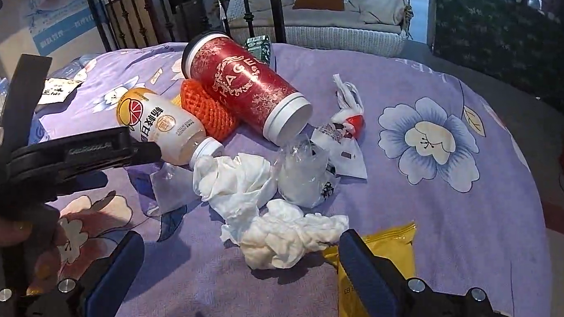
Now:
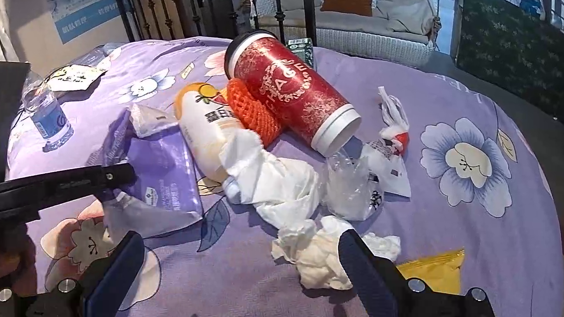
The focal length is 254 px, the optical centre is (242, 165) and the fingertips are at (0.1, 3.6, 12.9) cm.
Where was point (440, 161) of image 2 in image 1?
[400, 141]
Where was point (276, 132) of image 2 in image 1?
[231, 126]
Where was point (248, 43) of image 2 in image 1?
[201, 44]
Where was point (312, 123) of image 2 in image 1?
[260, 113]
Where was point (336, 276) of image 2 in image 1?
[277, 255]
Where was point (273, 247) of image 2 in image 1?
[223, 232]
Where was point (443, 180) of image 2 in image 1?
[403, 159]
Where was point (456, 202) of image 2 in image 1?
[417, 180]
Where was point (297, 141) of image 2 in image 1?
[251, 133]
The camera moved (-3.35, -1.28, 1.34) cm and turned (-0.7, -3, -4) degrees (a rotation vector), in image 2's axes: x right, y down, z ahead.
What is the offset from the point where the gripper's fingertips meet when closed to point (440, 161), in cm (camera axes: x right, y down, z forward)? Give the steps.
Match in image 1: (400, 141)
Lens distortion: too large to triangulate
Depth by eye: about 22.4 cm
Right of the camera: about 22.7 cm
Down from the camera: about -0.4 cm
Offset = (right, down, depth) - fingertips = (22.7, -0.4, 22.4) - (0.1, 3.6, 12.9) = (22.6, -4.0, 9.5) cm
Would the fingertips close on that exact spot? no
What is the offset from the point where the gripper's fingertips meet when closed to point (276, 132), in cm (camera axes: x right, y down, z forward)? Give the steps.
Match in image 1: (231, 126)
Lens distortion: small
Without the rotation = (231, 126) rotated by (0.7, 3, 4) degrees = (247, 123)
Parallax in x = 247 - 276 = -29 px
Pixels from centre = 247 - 242 = 5 px
Depth = (focal length * move right - pixels from centre * move ahead) / parallax = (254 * (-3.35) - 5 * 1.34) / (-29) = (-850.9 - 6.7) / (-29) = -857.6 / (-29) = 29.6 cm
Right of the camera = (x - centre x) * depth / focal length = (276 - 242) * 29.6 / 254 = 4.0 cm
Down from the camera = (y - centre y) * depth / focal length = (132 - 165) * 29.6 / 254 = -3.8 cm
Offset = (right, down, depth) - fingertips = (4.0, -3.8, 29.6) - (0.1, 3.6, 12.9) = (3.9, -7.4, 16.7) cm
Would the fingertips close on that exact spot? no
